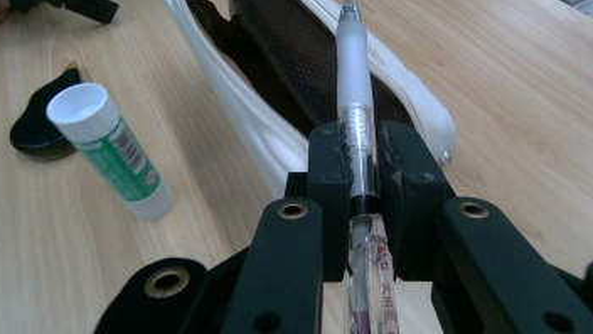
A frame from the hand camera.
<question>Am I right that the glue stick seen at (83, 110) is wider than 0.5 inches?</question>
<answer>Yep.</answer>
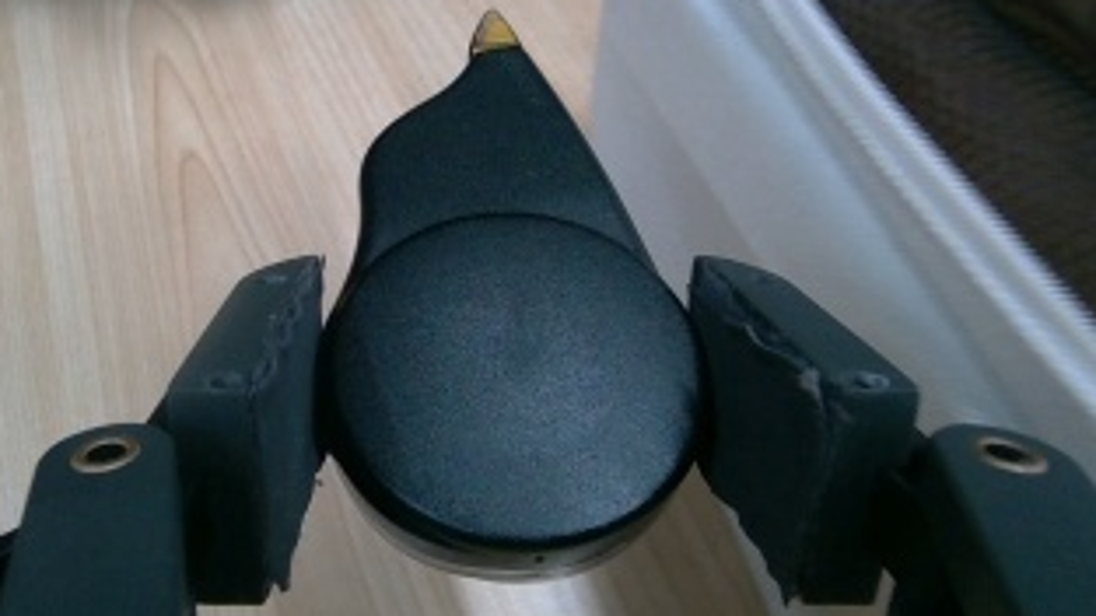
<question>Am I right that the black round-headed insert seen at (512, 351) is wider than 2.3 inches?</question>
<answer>Nope.</answer>
